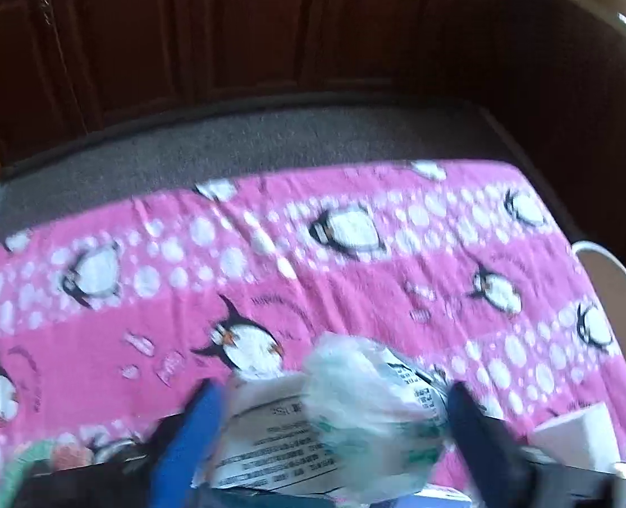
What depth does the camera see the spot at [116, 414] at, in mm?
167 mm
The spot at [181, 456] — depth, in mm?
74 mm
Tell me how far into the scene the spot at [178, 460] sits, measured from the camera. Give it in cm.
7.2 cm
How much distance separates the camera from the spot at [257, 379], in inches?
6.1 in
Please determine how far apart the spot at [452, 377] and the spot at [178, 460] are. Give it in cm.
18.4 cm
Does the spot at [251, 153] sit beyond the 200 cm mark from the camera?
No
